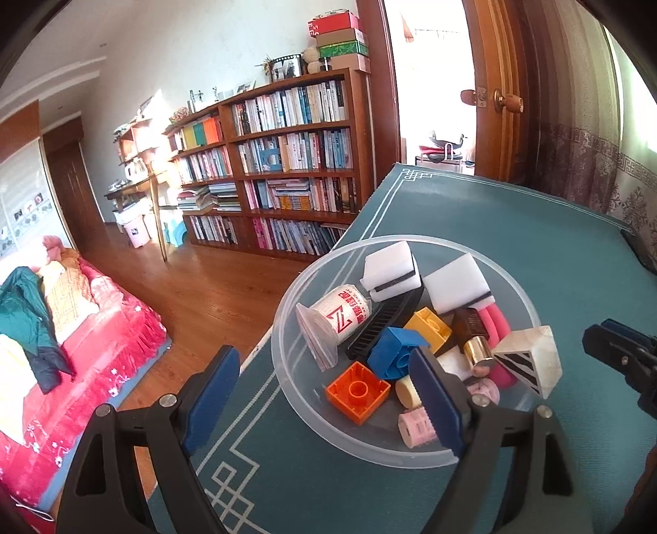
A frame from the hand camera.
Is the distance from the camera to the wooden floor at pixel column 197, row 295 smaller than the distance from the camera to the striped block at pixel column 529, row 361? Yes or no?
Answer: No.
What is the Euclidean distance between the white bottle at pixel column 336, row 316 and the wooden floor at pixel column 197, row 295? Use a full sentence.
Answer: The actual distance between the white bottle at pixel column 336, row 316 and the wooden floor at pixel column 197, row 295 is close to 1495 mm.
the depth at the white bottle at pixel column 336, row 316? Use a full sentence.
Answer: The range from the camera to the white bottle at pixel column 336, row 316 is 184 mm.
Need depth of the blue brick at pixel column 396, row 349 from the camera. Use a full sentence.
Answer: The z-distance from the camera to the blue brick at pixel column 396, row 349 is 145 mm.
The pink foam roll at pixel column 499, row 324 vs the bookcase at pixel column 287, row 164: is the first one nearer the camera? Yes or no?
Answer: Yes.
